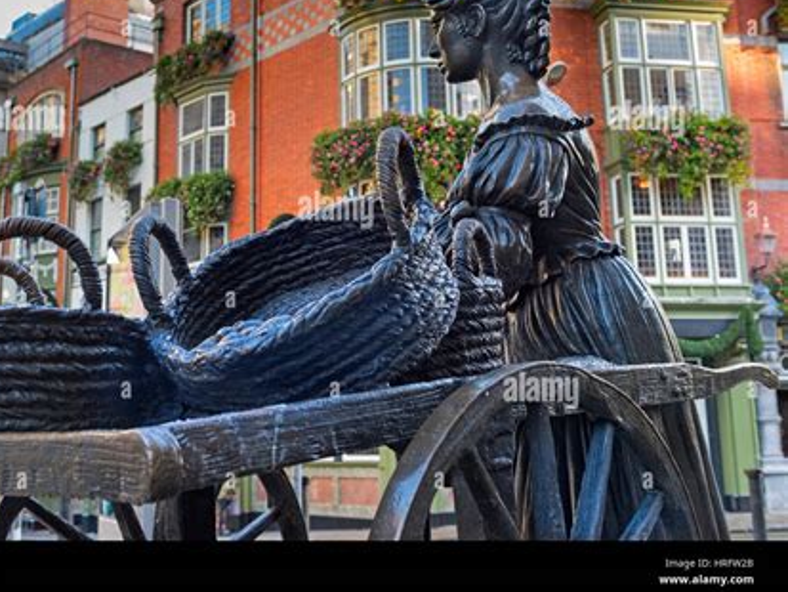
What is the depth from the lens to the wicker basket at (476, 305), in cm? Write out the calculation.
Edges: (475, 218), (417, 382)
Physical span parallel to the image plane ~ 34.5 cm
Span in the image = sqrt((475 - 417)**2 + (382 - 218)**2) = 174 px
Focal length ~ 890 px
Distance = focal length * physical span / span in the image = 890 * 34.5 / 174 = 176.5 cm
